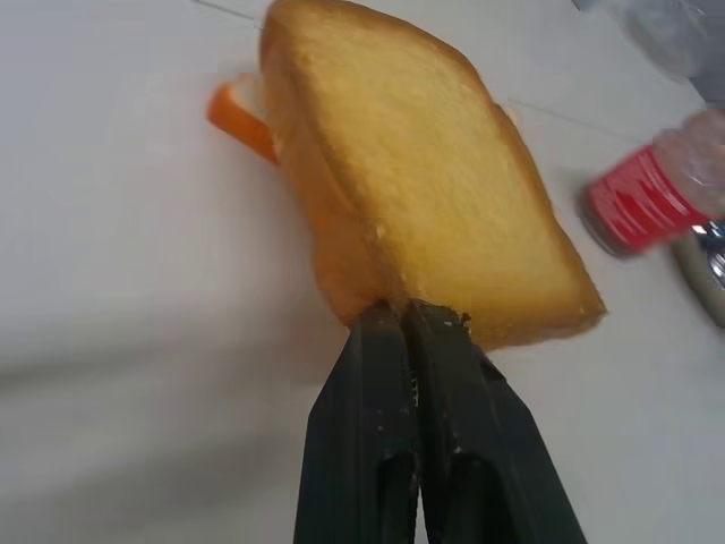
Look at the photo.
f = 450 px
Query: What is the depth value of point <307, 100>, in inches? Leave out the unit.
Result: 4.7
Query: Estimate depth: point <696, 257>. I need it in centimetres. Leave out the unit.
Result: 31.5
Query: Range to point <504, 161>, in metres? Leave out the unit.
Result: 0.159
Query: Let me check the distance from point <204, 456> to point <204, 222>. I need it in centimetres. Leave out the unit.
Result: 7.1
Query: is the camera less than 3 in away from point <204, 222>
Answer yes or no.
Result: No.
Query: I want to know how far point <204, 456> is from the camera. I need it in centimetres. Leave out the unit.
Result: 11.3
